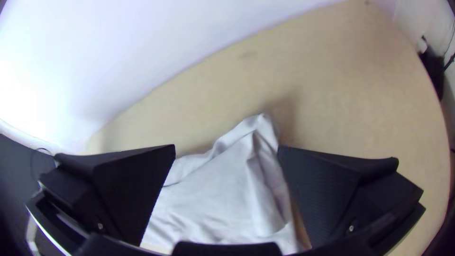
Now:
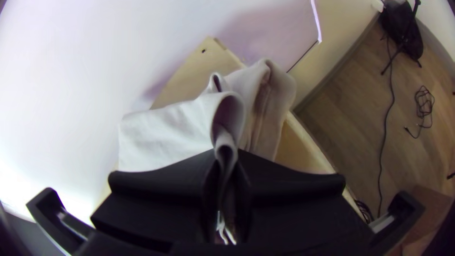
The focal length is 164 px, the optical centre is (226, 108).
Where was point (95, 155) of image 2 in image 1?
[182, 41]
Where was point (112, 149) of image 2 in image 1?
[214, 41]
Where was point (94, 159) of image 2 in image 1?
[174, 46]
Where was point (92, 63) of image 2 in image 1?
out of view
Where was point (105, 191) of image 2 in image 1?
[151, 100]
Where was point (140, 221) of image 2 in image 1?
on the gripper
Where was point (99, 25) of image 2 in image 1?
out of view
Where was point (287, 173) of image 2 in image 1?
on the gripper
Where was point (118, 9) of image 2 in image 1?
out of view
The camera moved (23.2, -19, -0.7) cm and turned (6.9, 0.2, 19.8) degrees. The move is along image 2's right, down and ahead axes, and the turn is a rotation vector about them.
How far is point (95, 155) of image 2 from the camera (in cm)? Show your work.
Same point in image 1: (182, 41)
Lens distortion: too large to triangulate
Depth ≈ 32.2 cm
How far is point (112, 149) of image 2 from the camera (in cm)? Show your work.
Same point in image 1: (214, 41)
Lens distortion: too large to triangulate
Depth ≈ 33.9 cm
